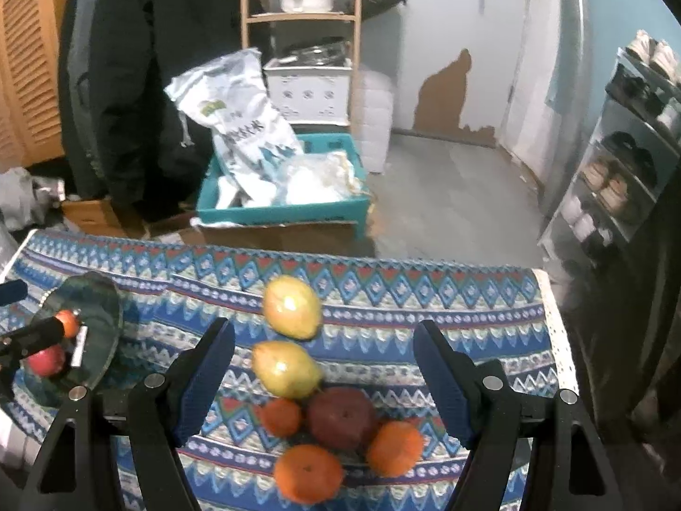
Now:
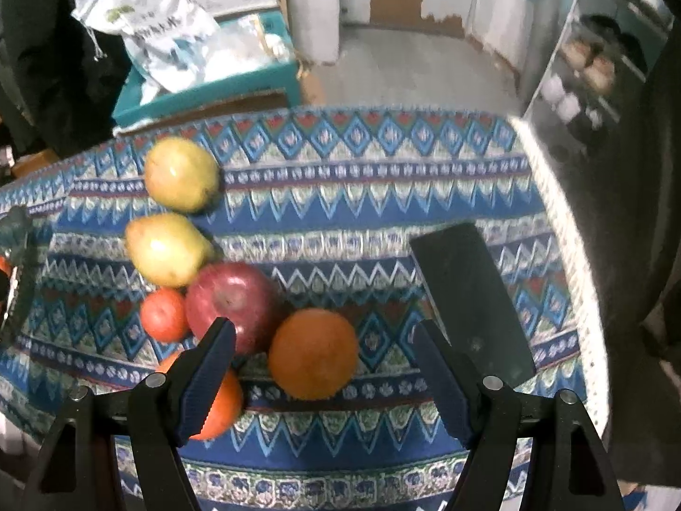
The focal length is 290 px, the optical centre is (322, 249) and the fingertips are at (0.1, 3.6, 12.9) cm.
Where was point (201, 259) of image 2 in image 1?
[318, 382]
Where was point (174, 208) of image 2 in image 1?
[288, 335]
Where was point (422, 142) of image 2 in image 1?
[470, 297]
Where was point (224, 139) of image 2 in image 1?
[322, 278]
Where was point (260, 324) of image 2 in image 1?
[365, 432]
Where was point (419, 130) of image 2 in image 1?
[468, 287]
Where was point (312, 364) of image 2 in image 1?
[400, 455]
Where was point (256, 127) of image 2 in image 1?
[350, 273]
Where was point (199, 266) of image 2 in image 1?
[315, 386]
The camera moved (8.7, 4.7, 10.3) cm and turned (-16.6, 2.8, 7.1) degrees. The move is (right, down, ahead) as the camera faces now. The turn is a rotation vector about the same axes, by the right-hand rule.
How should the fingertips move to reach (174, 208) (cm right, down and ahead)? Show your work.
In image 1: (288, 335)
Lens distortion: too large to triangulate
Estimated depth ≈ 24.2 cm
Right of the camera ≈ -13.7 cm
Down from the camera ≈ -3.8 cm
Offset = (right, down, depth) - fingertips = (-13.7, -3.8, 24.2) - (0.1, 3.6, 12.9) = (-13.8, -7.4, 11.3) cm
Would the fingertips close on that exact spot? no
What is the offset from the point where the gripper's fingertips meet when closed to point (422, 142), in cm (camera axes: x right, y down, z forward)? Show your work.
In image 1: (470, 297)
Lens distortion: too large to triangulate
Estimated depth ≈ 28.8 cm
Right of the camera ≈ 10.9 cm
Down from the camera ≈ -11.6 cm
Offset = (right, down, depth) - fingertips = (10.9, -11.6, 28.8) - (0.1, 3.6, 12.9) = (10.8, -15.2, 15.9) cm
Would the fingertips close on that exact spot? no
